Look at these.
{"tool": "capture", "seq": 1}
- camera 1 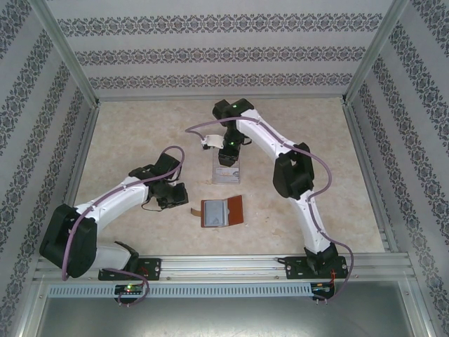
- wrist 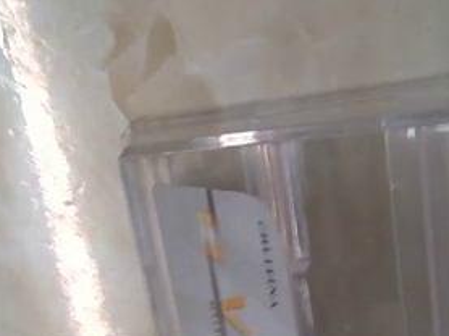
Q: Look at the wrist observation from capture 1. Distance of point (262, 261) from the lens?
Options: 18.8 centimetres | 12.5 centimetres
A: 12.5 centimetres
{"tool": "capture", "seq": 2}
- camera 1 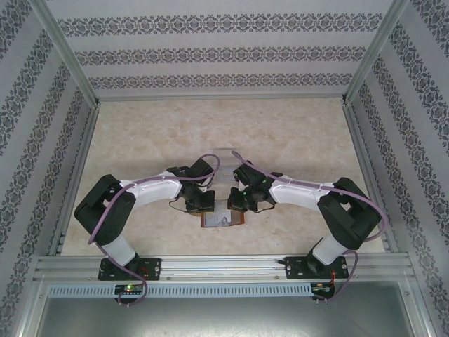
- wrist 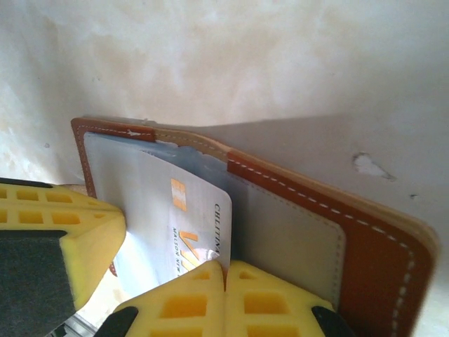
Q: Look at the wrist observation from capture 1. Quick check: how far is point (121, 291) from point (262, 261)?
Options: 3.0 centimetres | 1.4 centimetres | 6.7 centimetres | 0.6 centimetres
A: 6.7 centimetres
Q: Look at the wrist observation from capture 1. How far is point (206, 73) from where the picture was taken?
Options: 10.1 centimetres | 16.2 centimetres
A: 16.2 centimetres
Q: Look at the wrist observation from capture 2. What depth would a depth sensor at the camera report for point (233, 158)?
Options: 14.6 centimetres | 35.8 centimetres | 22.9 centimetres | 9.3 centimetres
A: 9.3 centimetres
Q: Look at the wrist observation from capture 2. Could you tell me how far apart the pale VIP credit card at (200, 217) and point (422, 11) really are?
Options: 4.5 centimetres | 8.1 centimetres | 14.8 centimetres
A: 8.1 centimetres
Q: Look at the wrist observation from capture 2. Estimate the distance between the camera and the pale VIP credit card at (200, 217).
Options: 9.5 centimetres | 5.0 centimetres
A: 9.5 centimetres
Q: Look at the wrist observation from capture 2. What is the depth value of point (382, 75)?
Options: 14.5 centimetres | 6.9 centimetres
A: 6.9 centimetres
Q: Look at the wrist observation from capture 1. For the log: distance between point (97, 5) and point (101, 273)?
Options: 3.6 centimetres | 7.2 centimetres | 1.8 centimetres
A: 7.2 centimetres
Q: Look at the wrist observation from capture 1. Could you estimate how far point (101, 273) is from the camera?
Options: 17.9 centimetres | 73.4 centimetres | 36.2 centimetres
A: 17.9 centimetres
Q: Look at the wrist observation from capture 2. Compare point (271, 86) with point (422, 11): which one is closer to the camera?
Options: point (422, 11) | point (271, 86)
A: point (422, 11)
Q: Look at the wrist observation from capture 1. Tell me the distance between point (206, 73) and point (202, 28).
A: 1.1 centimetres
